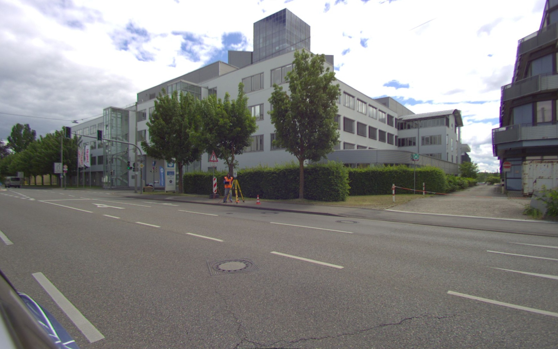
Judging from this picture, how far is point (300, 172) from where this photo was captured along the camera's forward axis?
1756 cm

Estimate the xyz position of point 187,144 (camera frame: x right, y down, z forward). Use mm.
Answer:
(-7540, -2450, 25199)

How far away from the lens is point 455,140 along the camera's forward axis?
67.0 meters

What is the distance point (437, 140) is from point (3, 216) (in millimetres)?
72312

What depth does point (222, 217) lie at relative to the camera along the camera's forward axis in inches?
442

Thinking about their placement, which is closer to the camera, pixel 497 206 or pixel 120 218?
pixel 120 218

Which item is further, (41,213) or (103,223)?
(41,213)

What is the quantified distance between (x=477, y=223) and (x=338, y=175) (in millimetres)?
8308

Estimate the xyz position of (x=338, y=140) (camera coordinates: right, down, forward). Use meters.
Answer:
(3.87, -1.96, 17.58)

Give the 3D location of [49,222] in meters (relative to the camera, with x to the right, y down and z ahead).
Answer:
(-7.49, 1.60, 9.65)

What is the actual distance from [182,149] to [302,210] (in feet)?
54.7

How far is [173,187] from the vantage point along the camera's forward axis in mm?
33493

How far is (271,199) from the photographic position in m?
21.2

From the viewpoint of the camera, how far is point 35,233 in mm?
7870

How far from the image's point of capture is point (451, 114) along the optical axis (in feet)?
187

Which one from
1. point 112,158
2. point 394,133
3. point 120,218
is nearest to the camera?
point 120,218

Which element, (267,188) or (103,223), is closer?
(103,223)

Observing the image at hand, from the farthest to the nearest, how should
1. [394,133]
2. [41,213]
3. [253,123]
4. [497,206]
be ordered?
1. [394,133]
2. [253,123]
3. [497,206]
4. [41,213]

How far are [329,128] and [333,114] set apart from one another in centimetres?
79

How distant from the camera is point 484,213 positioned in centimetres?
1187

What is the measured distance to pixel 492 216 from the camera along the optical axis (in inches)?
434

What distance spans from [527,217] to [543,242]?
16.0 feet

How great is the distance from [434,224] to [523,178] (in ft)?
69.8
